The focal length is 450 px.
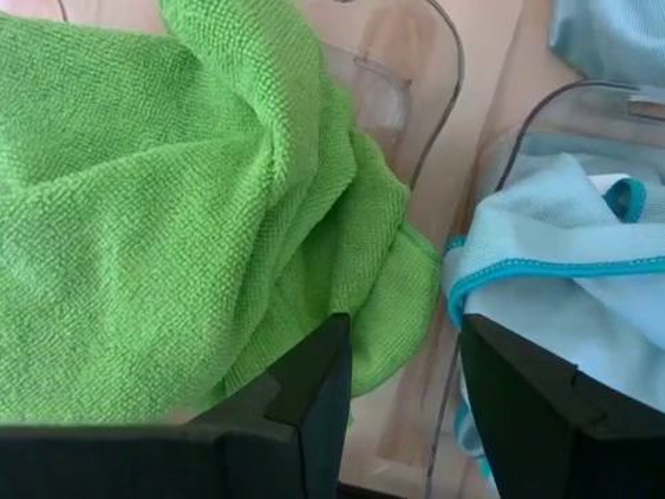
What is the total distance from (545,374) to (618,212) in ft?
0.608

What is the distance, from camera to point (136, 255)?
150 millimetres

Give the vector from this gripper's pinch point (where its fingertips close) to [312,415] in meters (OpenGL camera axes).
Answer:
(-0.021, -0.004, 0.043)

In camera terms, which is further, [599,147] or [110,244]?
[599,147]

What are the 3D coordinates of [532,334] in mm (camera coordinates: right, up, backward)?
(86, -37, -186)

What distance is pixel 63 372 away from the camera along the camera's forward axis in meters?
0.156

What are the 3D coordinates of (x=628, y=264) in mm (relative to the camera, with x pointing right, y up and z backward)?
(103, -5, -148)

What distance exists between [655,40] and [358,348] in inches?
7.83

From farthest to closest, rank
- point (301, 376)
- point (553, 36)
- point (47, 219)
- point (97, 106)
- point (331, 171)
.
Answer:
point (553, 36), point (331, 171), point (97, 106), point (47, 219), point (301, 376)

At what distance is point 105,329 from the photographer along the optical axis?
155 millimetres

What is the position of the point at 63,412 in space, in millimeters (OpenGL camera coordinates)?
(-90, -55, -155)

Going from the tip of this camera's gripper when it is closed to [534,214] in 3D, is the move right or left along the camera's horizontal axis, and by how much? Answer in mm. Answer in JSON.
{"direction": "right", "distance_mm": 66}

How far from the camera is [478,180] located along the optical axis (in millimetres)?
285

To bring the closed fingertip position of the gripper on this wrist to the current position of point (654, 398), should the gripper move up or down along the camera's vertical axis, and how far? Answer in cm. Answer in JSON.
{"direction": "down", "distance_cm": 4.2}

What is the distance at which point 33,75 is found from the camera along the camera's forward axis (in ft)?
0.557

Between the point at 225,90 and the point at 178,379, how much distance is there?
0.108m

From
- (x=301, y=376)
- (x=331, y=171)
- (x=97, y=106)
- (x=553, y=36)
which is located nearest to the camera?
(x=301, y=376)

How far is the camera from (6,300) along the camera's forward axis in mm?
156

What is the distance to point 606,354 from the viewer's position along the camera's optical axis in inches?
6.94

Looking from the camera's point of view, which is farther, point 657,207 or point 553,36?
point 553,36

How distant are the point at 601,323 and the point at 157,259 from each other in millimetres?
176

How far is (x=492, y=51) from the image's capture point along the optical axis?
0.880ft

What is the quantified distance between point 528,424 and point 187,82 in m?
0.173

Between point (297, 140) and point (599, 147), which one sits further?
point (599, 147)

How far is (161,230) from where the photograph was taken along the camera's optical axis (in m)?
0.151

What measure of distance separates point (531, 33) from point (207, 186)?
226 millimetres

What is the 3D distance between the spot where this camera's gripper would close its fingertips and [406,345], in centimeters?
9.7
